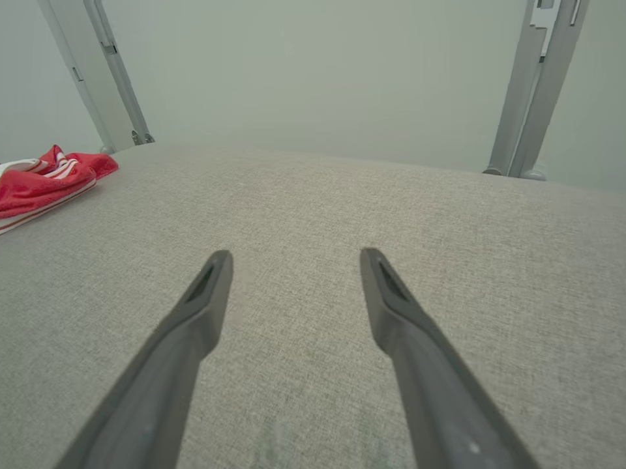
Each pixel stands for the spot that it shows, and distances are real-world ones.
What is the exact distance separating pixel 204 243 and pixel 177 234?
0.035 m

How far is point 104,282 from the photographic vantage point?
0.252 meters

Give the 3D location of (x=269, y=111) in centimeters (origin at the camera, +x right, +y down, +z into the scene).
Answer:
(-10.2, -29.3, 75.5)

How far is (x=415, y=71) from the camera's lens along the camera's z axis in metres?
0.582

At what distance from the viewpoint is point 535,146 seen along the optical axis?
578mm

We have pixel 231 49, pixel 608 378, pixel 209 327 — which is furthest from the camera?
pixel 231 49

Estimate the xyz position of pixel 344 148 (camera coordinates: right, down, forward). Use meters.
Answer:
(0.071, -0.193, 0.729)

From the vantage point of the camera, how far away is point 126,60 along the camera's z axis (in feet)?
2.809

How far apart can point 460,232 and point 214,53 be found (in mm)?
716

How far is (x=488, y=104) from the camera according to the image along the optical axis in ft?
1.860

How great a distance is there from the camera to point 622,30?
0.447 meters

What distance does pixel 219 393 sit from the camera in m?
0.175

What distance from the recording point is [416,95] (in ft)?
1.983

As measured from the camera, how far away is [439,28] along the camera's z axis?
0.531 meters

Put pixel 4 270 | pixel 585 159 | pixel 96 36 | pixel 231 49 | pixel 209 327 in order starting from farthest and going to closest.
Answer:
pixel 96 36
pixel 231 49
pixel 585 159
pixel 4 270
pixel 209 327

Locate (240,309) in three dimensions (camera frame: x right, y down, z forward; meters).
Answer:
(-0.049, 0.052, 0.217)

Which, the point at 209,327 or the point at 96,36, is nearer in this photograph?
the point at 209,327

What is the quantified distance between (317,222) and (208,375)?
0.508ft

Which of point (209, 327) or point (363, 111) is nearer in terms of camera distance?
point (209, 327)

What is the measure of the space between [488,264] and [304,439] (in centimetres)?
16.7

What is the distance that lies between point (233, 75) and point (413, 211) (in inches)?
25.02

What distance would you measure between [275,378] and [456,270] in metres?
0.142

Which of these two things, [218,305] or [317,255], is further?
[317,255]
